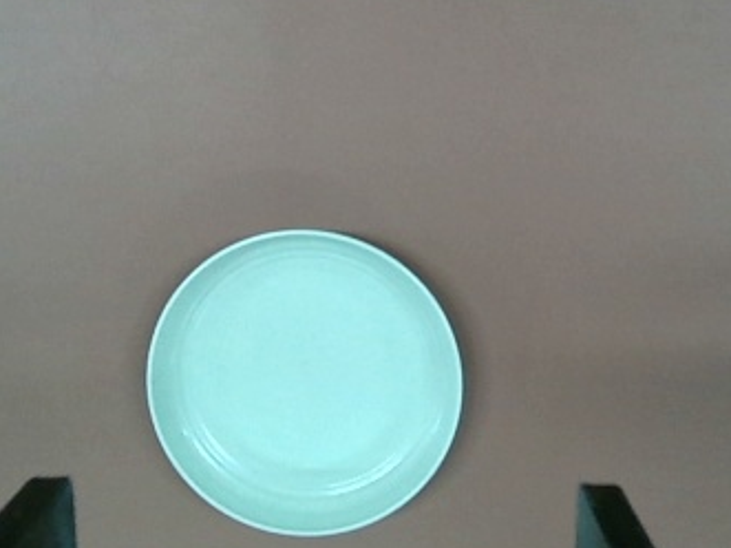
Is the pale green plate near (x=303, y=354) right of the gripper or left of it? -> left
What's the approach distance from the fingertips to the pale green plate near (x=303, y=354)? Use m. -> 0.384 m
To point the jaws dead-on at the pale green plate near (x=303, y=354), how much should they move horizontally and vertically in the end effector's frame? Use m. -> left 0.041 m and down 0.091 m
